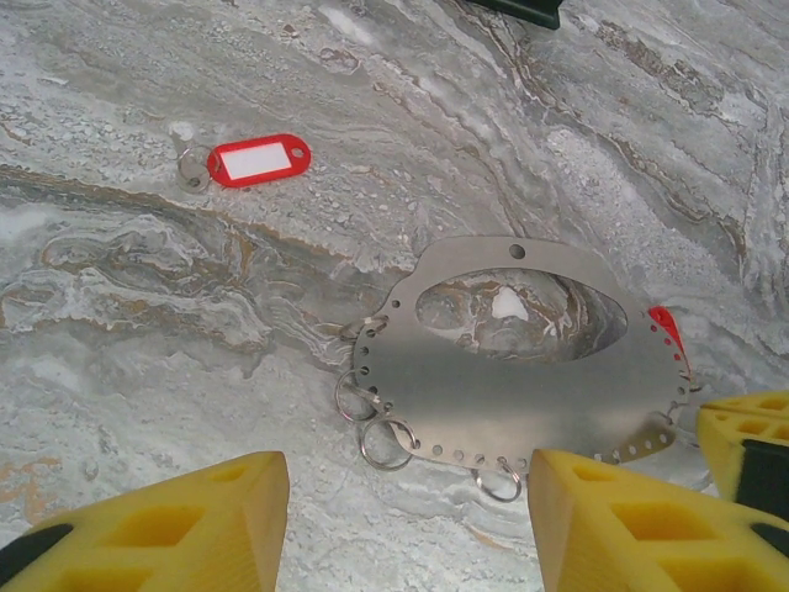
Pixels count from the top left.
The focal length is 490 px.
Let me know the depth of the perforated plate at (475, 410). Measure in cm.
22.3

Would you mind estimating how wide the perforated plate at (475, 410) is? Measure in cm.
11.6

